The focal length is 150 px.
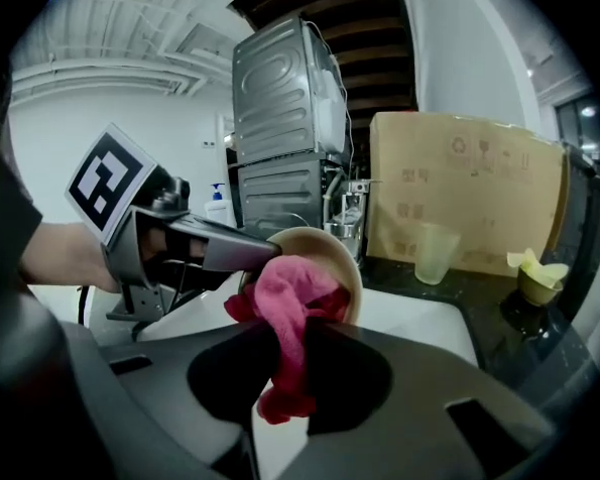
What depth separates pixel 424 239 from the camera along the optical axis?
8.83 inches

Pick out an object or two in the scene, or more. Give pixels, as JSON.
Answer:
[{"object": "cardboard box", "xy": [464, 189]}]

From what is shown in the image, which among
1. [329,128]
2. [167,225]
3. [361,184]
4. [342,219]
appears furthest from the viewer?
[329,128]

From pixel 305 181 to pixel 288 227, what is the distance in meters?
0.231

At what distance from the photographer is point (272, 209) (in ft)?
2.426

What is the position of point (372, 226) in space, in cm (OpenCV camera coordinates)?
(17.5, -3.3, 34.9)

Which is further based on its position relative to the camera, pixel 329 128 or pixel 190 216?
pixel 329 128

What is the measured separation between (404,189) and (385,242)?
12.8 centimetres

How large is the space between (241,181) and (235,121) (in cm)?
33.8

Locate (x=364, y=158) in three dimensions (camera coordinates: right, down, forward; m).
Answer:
(0.850, -1.059, 1.780)

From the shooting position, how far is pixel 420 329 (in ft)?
0.528

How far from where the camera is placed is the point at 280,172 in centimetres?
65.3

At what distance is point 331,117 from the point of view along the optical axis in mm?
533

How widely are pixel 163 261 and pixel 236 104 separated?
3.097 ft

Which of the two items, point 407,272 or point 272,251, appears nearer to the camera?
point 272,251

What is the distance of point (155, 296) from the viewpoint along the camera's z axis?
94mm

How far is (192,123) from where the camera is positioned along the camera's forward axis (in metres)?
1.464

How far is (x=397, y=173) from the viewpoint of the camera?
267 mm
